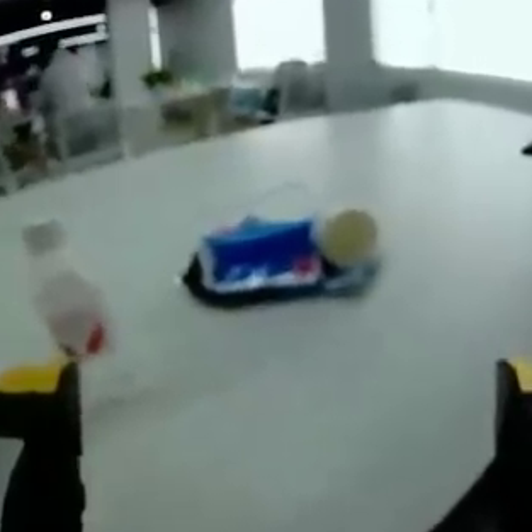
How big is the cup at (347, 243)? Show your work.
Real span ~ 6.9 cm
Opposite edges: (347, 209), (347, 267)
Span in pixels = 267 - 209 = 58 px
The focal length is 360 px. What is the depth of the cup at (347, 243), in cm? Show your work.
Distance = focal length * real span / span in pixels = 360 * 6.9 / 58 = 42.8 cm
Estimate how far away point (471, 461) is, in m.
0.20
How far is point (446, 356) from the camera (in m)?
0.31
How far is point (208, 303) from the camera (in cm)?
41.3
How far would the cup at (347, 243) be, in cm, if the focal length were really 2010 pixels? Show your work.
Distance = focal length * real span / span in pixels = 2010 * 6.9 / 58 = 239.1 cm
